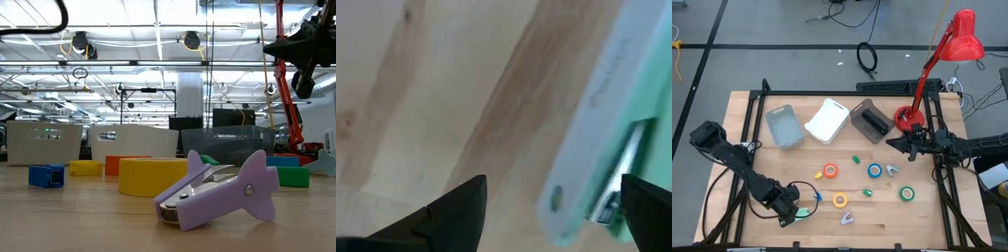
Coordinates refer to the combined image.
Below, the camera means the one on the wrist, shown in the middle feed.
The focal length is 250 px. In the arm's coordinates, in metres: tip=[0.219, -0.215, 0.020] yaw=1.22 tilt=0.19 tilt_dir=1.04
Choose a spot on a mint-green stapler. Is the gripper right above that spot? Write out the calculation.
Mint-green stapler: pixel (643, 128)
Going straight down, the gripper lands at: (535, 151)
Gap right in the picture ≈ 0.041 m
Gap up in the picture ≈ 0.021 m
Picture right, in the arm's axes = (cos(yaw), sin(yaw)) = (cos(1.22), sin(1.22)) = (0.344, 0.939)
Picture up, in the arm's axes = (-sin(yaw), cos(yaw)) = (-0.939, 0.344)
Move = gap right × picture right + gap up × picture up = 0.041 × (0.344, 0.939) + 0.021 × (-0.939, 0.344) = (-0.006, 0.046) m
Goal = tip + move = (0.219, -0.215) + (-0.006, 0.046) = (0.213, -0.169) m
Distance to move = √((-0.006)² + 0.046²) = 0.046 m
Lined up (within 0.02 m)? 0.046 ≥ 0.02, so no
